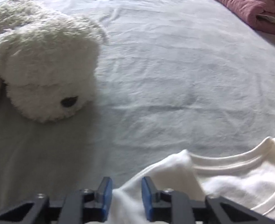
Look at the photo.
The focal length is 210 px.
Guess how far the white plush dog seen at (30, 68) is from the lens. About 0.197 m from the camera.
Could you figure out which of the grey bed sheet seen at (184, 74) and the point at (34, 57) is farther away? Looks like the grey bed sheet seen at (184, 74).
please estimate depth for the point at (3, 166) It's 0.188 m away.
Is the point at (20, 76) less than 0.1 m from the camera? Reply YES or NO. NO
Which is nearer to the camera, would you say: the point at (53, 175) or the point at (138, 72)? The point at (53, 175) is closer.
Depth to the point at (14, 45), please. That's 0.188 m.
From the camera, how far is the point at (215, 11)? Roughly 0.674 m.
